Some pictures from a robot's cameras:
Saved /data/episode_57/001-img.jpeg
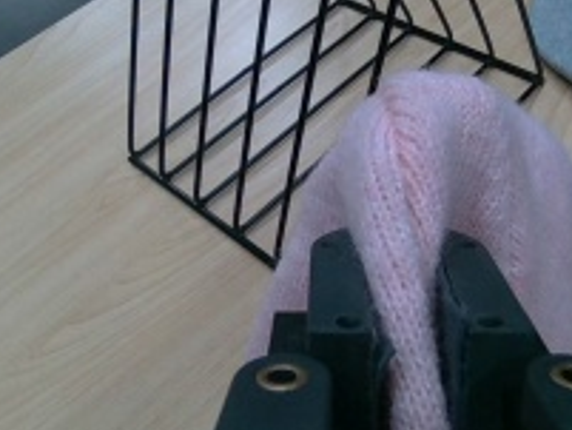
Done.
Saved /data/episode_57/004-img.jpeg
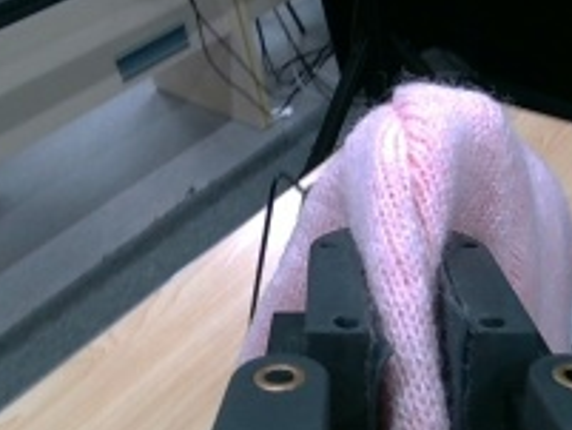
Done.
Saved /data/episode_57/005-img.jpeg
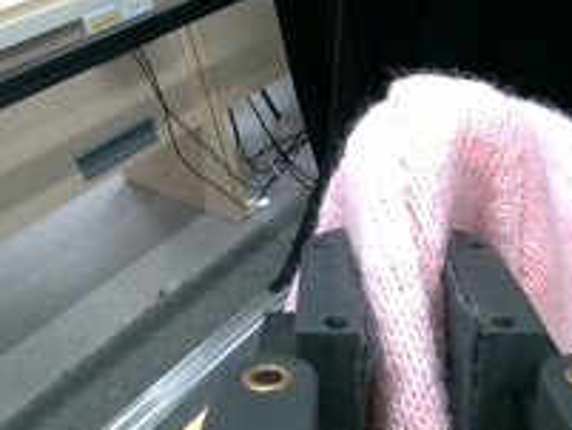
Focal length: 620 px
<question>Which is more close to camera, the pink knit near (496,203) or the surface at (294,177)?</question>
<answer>the pink knit near (496,203)</answer>
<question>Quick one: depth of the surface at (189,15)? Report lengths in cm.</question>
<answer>111.6 centimeters</answer>
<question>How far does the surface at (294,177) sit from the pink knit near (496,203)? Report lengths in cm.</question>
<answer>183.2 centimeters</answer>
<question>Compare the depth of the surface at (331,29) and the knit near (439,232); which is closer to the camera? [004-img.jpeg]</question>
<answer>the knit near (439,232)</answer>
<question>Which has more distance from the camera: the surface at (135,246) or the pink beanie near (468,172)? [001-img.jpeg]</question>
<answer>the surface at (135,246)</answer>
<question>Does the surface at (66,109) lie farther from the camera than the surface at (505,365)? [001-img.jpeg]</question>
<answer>yes</answer>
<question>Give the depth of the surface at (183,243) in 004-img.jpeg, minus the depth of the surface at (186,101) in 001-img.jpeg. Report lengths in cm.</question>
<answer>116.9 centimeters</answer>
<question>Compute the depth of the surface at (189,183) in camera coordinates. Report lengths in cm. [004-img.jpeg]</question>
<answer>176.6 centimeters</answer>
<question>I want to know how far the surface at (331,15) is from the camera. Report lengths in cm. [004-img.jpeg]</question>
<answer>163.9 centimeters</answer>
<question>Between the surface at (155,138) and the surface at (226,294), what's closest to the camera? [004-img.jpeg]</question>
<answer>the surface at (226,294)</answer>
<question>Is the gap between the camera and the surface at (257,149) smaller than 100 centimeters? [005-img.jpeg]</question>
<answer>no</answer>
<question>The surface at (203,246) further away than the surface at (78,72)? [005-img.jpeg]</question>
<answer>yes</answer>
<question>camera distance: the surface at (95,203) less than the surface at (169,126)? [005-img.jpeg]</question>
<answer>no</answer>
